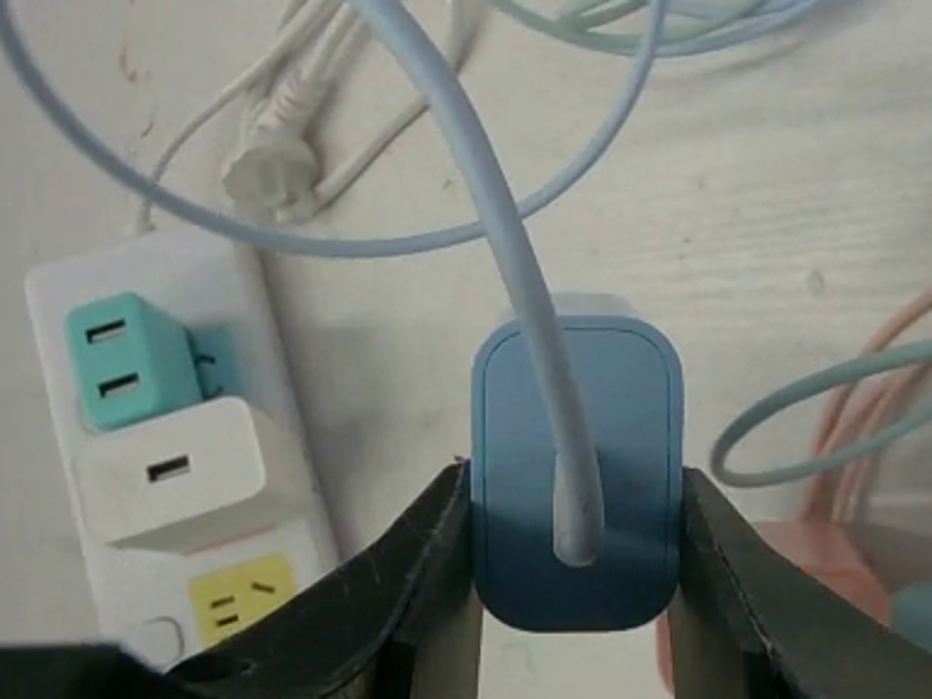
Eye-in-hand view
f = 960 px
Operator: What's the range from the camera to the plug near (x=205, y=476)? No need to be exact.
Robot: 27 centimeters.
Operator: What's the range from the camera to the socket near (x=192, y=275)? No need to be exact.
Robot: 33 centimeters.
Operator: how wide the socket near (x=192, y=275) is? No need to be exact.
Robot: 8 centimeters.
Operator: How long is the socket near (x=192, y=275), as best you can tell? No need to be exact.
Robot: 12 centimeters.
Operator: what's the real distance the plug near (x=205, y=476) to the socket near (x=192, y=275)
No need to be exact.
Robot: 10 centimeters.
